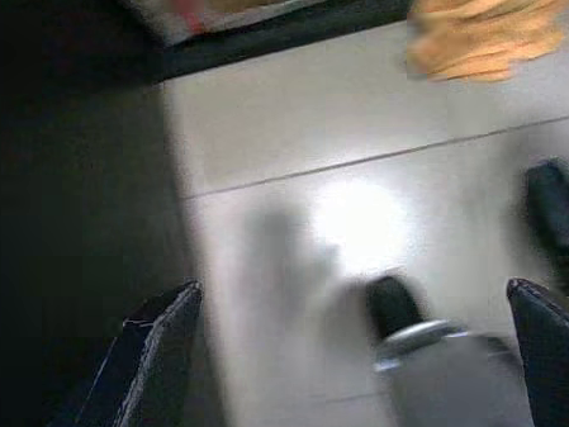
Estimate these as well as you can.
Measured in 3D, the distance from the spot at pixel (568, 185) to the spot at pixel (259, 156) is 0.360 m.
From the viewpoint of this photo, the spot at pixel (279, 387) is 0.632 m away.
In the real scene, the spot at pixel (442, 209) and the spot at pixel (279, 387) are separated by 0.299 m, point to point.
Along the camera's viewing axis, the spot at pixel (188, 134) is 0.641 m out.
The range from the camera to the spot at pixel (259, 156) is 0.637 m.
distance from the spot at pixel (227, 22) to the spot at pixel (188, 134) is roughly 0.147 m
